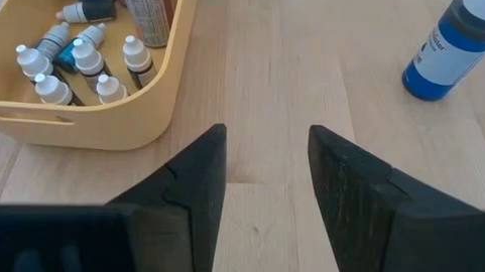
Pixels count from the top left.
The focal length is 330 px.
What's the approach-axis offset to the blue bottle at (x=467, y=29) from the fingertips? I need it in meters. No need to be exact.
~0.09 m

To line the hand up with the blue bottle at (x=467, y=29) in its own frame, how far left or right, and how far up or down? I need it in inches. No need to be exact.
Right 5 in, up 1 in

